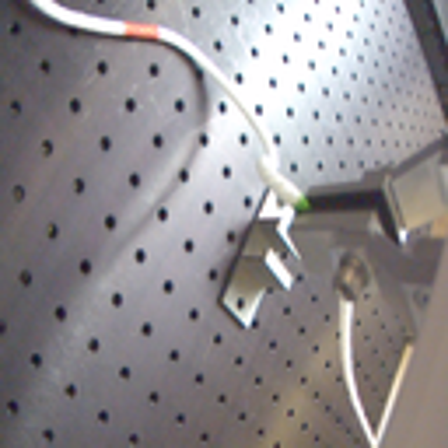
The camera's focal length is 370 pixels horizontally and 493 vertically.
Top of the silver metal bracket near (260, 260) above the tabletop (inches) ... 1.1
